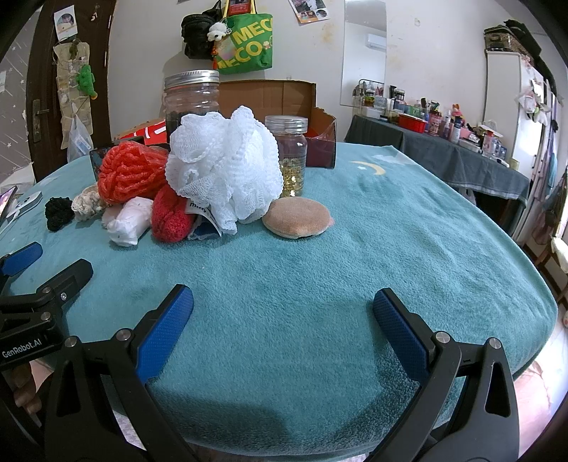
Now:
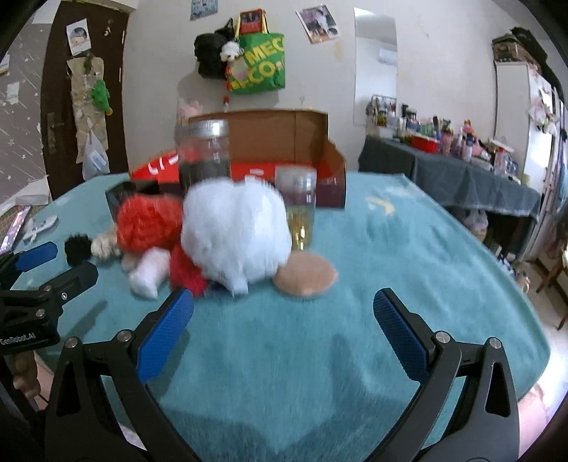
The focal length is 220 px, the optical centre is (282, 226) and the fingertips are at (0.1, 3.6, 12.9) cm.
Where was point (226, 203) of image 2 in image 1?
[215, 130]
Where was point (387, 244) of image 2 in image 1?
[381, 197]
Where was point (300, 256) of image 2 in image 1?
[292, 200]
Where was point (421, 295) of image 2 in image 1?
[422, 239]
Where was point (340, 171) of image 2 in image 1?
[330, 128]
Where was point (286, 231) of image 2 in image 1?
[278, 169]
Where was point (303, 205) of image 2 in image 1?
[293, 156]
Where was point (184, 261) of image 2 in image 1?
[168, 200]
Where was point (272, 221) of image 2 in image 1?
[263, 155]
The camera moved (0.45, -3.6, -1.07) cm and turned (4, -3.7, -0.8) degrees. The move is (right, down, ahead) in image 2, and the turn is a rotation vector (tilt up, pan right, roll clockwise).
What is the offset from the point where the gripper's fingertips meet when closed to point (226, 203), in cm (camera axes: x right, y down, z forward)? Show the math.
Same point in image 1: (215, 130)
Lens distortion: too large to triangulate
Estimated depth: about 13.6 cm
Right of the camera = (x - centre x) * depth / focal length = (226 - 282) * 13.6 / 220 = -3.5 cm
Down from the camera = (y - centre y) * depth / focal length = (203 - 226) * 13.6 / 220 = -1.4 cm
From the fingertips = (right, down, depth) - fingertips = (-3.5, -1.4, 13.6) - (0.1, 3.6, 12.9) = (-3.6, -5.0, 0.7) cm
Between the fingers? no
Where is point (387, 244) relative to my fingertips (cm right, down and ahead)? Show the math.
Same point in image 1: (381, 197)
Lens distortion: too large to triangulate
Estimated depth: about 23.2 cm
Right of the camera: about 12.1 cm
Down from the camera: about 2.0 cm
From the fingertips = (right, down, depth) - fingertips = (12.1, 2.0, 23.2) - (0.1, 3.6, 12.9) = (12.0, -1.6, 10.3) cm
Between the fingers? no
